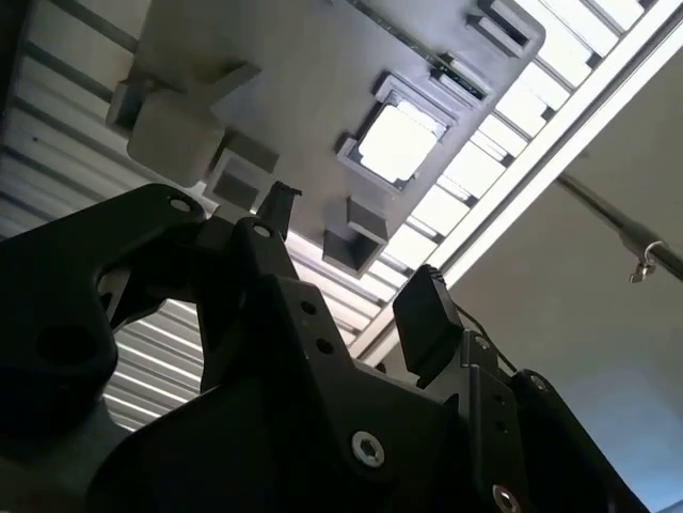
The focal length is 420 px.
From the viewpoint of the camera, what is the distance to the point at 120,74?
280 millimetres

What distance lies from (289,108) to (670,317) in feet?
5.425

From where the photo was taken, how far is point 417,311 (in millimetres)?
141

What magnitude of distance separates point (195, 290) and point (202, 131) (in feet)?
0.266

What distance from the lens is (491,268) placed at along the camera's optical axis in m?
1.321

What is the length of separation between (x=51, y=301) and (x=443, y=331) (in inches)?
3.80

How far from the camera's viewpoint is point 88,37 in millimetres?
269

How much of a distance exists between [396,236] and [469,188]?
2.65 inches

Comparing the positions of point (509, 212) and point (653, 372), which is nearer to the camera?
point (509, 212)

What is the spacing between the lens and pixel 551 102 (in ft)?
0.947

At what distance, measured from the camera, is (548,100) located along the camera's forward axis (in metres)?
0.288

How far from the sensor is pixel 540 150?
306 mm

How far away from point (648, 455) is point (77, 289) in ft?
8.018

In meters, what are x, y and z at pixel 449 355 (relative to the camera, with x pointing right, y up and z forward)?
(0.032, -0.029, 0.125)

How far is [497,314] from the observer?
141.8 cm

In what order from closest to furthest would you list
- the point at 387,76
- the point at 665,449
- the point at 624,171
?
1. the point at 387,76
2. the point at 624,171
3. the point at 665,449

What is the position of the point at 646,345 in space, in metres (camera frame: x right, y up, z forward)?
(1.093, -0.321, 1.494)

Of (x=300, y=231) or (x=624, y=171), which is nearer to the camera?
(x=300, y=231)

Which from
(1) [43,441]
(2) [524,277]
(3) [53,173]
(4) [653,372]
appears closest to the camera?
(1) [43,441]

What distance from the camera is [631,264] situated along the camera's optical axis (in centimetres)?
131.0

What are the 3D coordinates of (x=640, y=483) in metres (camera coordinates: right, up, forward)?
(1.412, -1.071, 1.967)

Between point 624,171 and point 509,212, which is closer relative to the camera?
point 509,212

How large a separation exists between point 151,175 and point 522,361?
5.029 feet
